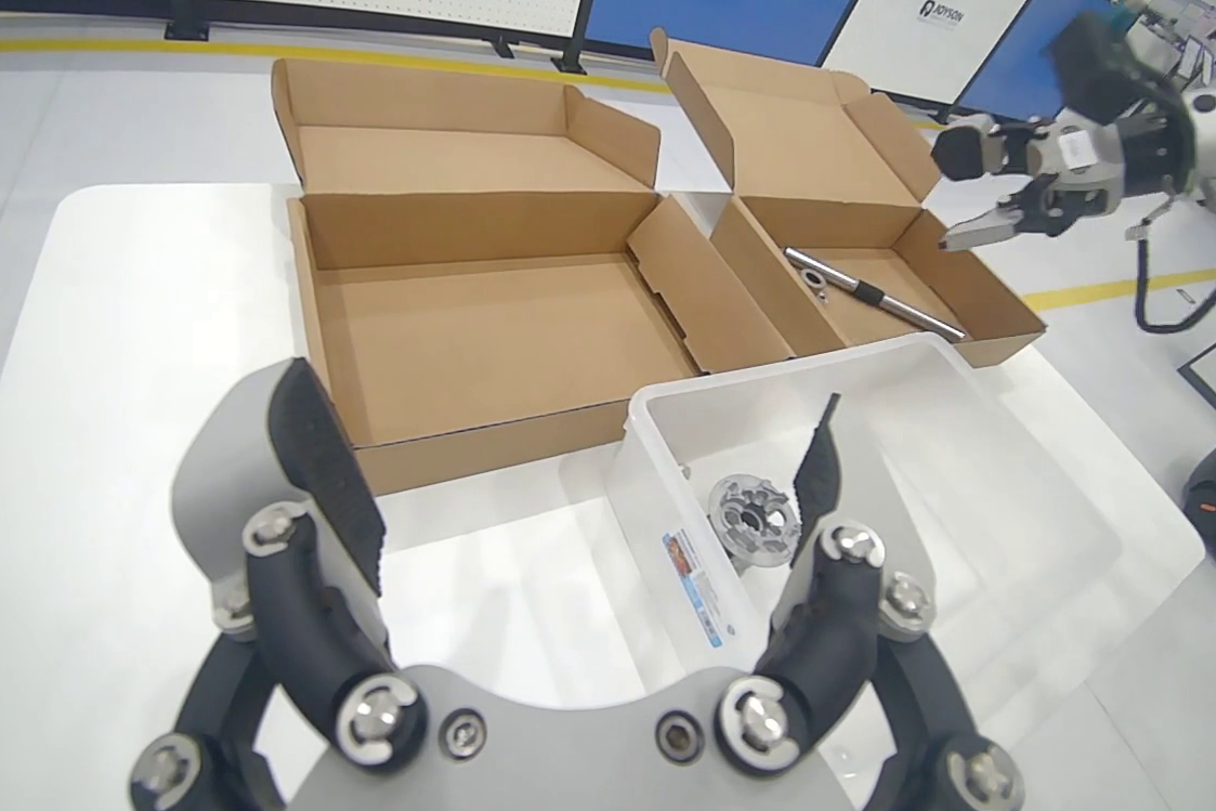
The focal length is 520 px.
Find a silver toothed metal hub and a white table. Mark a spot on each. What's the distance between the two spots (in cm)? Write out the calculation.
Silver toothed metal hub: at (752, 517), depth ≈ 32.7 cm
White table: at (114, 365), depth ≈ 34.4 cm
Gap across the image ≈ 43.9 cm
Depth gap = 34.4 − 32.7 = 1.7 cm
Total distance = √(gap across the image² + depth gap²) = √(43.9² + 1.7²) = 43.9 cm
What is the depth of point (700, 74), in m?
0.625
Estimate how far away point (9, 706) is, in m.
0.221
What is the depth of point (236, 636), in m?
0.082
